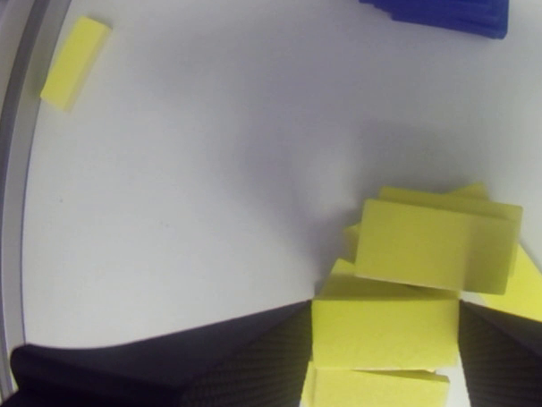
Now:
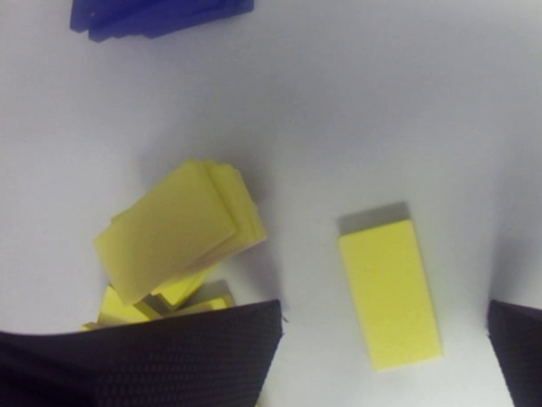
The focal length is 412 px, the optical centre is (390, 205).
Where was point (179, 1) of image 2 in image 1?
[469, 8]
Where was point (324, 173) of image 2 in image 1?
out of view
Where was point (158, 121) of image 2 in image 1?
[392, 104]
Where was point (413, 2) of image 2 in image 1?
out of view
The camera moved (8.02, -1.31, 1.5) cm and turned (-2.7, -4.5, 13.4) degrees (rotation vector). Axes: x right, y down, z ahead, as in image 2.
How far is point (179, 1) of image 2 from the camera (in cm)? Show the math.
Same point in image 1: (469, 8)
Lens distortion: too large to triangulate
Estimated depth ≈ 9.8 cm
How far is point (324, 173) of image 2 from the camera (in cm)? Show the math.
Same point in image 1: out of view, so can't triangulate
Estimated depth ≈ 11.7 cm
